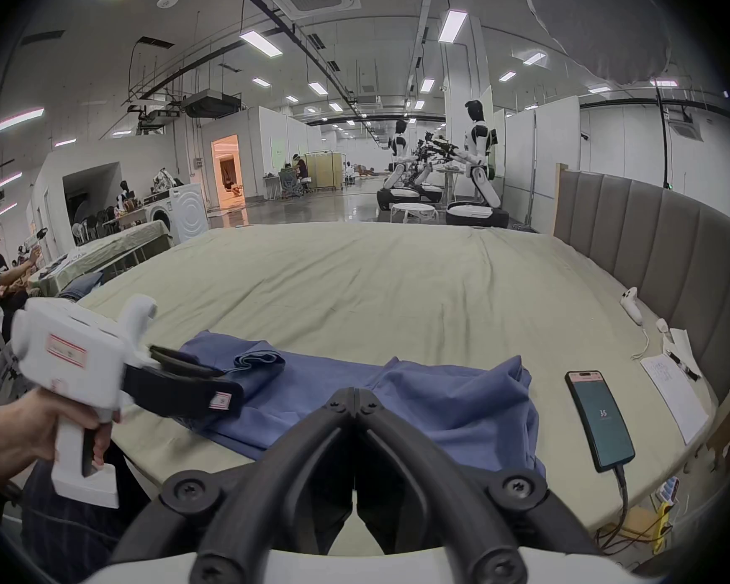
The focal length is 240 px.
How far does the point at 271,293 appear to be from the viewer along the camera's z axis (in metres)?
0.494

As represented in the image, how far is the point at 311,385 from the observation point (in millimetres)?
264

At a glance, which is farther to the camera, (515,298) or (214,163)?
(214,163)

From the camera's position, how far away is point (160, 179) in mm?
1885

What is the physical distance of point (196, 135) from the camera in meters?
5.271

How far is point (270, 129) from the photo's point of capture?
6.060 m

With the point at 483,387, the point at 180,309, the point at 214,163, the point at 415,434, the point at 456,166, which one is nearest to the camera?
the point at 415,434

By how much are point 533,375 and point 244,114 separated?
846.2cm

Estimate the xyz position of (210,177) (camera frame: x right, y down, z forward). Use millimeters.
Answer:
(-5122, -3859, 6245)

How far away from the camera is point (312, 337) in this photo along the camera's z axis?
0.365 m

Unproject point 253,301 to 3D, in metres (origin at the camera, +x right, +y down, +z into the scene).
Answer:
(-0.233, 0.020, 0.462)

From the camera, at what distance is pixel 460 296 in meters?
0.469

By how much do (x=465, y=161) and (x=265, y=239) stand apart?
2380 mm

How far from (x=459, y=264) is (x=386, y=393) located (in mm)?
485

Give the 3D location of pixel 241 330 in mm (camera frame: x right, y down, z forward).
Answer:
(-216, 67, 378)

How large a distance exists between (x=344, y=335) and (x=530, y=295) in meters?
0.424

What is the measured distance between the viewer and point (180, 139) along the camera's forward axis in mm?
4859

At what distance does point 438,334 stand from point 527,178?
367.7 centimetres

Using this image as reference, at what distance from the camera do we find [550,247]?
78.8 centimetres

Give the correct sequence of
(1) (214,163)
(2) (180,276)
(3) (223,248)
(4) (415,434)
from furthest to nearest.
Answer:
(1) (214,163) > (3) (223,248) > (2) (180,276) > (4) (415,434)

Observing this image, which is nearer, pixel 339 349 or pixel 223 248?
pixel 339 349

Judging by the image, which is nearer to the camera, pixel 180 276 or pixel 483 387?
pixel 483 387

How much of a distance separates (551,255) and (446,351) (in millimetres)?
710
